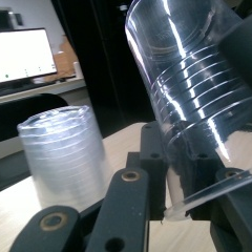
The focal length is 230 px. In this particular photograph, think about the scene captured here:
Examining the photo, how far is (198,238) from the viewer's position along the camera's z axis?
25.9cm

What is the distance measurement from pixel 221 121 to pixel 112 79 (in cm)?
134.1

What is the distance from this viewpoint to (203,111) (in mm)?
78

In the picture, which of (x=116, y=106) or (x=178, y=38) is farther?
(x=116, y=106)

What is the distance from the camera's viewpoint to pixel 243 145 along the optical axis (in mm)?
68

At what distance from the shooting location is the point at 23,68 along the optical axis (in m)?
1.767

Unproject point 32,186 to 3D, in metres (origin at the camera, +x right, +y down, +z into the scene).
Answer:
(-0.188, 0.122, 0.478)

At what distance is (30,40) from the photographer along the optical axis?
5.807 ft

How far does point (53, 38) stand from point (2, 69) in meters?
0.916

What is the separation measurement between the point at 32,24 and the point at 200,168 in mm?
2594

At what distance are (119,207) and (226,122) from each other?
0.043 metres

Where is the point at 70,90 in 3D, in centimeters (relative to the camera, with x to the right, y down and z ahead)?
(-42.9, -27.8, 184.9)

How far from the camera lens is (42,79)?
6.257 ft

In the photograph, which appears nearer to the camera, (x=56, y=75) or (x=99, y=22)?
(x=99, y=22)

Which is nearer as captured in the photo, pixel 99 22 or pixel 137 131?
pixel 137 131

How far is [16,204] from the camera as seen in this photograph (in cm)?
42.5

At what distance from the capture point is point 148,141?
0.093 m
